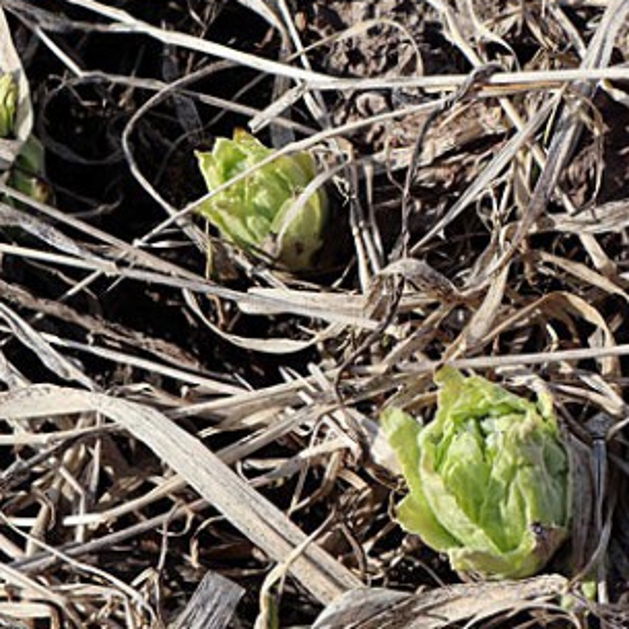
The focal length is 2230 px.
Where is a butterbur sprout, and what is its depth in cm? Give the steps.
Position in the image: (485, 477)
Edge pixels: (436, 376), (533, 574)
Span in pixels = sqrt((533 - 436)^2 + (574 - 376)^2) = 220 px
Physical span: about 5.2 cm
Depth = focal length * physical span / span in pixels = 2230 * 5.2 / 220 = 52.7 cm
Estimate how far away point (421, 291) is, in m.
0.579
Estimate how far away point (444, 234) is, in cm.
60.6
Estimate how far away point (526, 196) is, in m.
0.585
